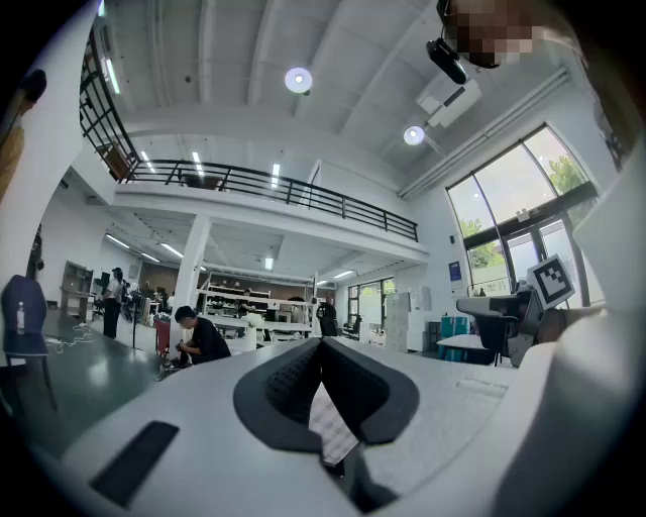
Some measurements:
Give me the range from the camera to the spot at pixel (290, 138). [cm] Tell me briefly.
Roughly 353 cm.

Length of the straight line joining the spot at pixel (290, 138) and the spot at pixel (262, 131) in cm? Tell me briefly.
That's roughly 78 cm.

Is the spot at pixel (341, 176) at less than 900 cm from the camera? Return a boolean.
True

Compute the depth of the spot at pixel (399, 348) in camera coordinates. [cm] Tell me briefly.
Its depth is about 372 cm.

